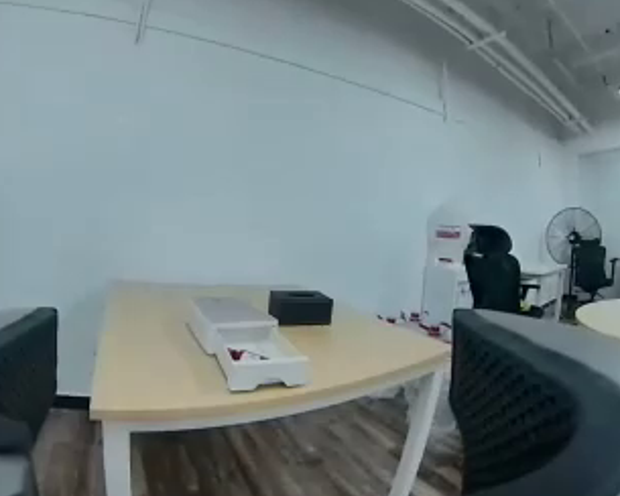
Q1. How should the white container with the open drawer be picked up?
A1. Close the drawer first, keep it level

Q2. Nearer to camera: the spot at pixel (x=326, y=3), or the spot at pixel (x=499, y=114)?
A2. I'd say the spot at pixel (x=326, y=3).

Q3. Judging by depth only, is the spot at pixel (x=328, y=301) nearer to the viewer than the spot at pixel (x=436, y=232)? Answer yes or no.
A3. Yes

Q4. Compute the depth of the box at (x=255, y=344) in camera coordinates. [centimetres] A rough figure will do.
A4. Looks like 85 centimetres.

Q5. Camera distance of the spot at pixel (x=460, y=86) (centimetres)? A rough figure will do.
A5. 266 centimetres.

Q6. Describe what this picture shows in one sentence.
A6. A light wooden table with a white drawer box and a black box on it stands by a pale wall in an office, with dark chairs and a large fan nearby.

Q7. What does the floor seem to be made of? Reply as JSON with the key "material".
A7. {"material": "wood or wood-look planks"}

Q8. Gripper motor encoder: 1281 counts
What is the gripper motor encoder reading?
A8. 1281 counts

